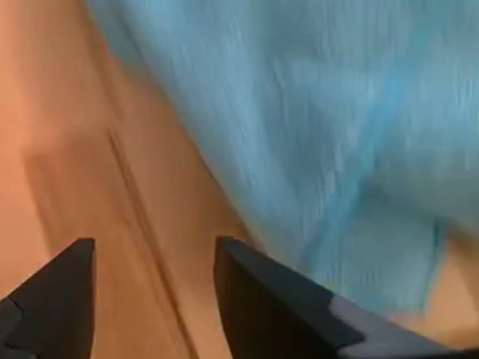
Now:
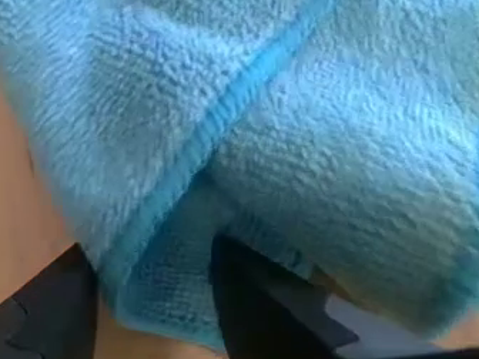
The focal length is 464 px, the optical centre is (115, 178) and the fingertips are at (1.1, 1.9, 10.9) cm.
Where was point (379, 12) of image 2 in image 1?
out of view
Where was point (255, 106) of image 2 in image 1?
[391, 117]
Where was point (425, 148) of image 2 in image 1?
out of view
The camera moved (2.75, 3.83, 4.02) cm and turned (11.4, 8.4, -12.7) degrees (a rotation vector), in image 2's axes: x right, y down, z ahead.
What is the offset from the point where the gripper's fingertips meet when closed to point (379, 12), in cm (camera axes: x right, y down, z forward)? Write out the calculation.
In image 1: out of view, so can't triangulate
Depth ≈ 10.7 cm
Right of the camera = (x - centre x) * depth / focal length = (379 - 115) * 10.7 / 464 = 6.1 cm
Down from the camera = (y - centre y) * depth / focal length = (12 - 178) * 10.7 / 464 = -3.8 cm
From the fingertips = (right, down, depth) - fingertips = (6.1, -3.8, 10.7) - (1.1, 1.9, 10.9) = (5.0, -5.7, -0.2) cm
If I closed now, would that point be between the fingertips? no
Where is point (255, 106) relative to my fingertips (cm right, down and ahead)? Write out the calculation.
In image 1: (391, 117)
Lens distortion: small
With the camera's turn undone = (391, 117) rotated by (-11.4, -8.4, 12.7) degrees = (304, 261)
Disparity in y = 261 - 106 = 155 px
Pixels from centre = 261 - 178 = 83 px
Depth = (focal length * move down - pixels from centre * move ahead) / disparity = (464 * 3.83 - 83 * 4.02) / 155 = (1777.12 - 333.66) / 155 = 1443.46 / 155 = 9.3 cm
Right of the camera = (x - centre x) * depth / focal length = (255 - 115) * 9.3 / 464 = 2.8 cm
Down from the camera = (y - centre y) * depth / focal length = (106 - 178) * 9.3 / 464 = -1.4 cm
From the fingertips = (right, down, depth) - fingertips = (2.8, -1.4, 9.3) - (1.1, 1.9, 10.9) = (1.7, -3.3, -1.6) cm
If I closed now, would that point be between the fingertips? no
